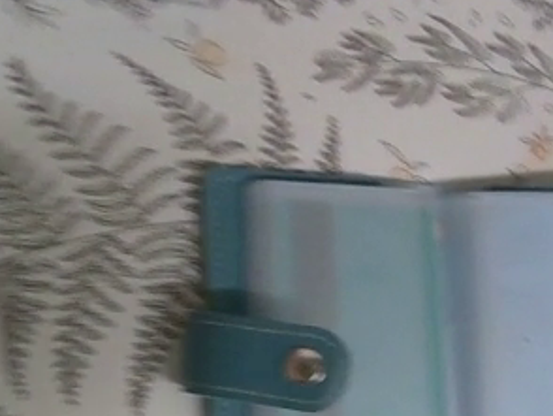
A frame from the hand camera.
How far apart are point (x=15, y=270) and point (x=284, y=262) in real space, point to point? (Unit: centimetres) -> Just about 7.2 centimetres.
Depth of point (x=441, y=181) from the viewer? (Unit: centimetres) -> The camera is 24.9 centimetres from point (x=441, y=181).
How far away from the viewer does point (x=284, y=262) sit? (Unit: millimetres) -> Close to 208 millimetres.
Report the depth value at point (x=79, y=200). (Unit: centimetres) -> That's 19.9 centimetres.
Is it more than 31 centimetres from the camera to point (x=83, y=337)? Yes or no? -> No
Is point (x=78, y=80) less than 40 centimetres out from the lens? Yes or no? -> Yes
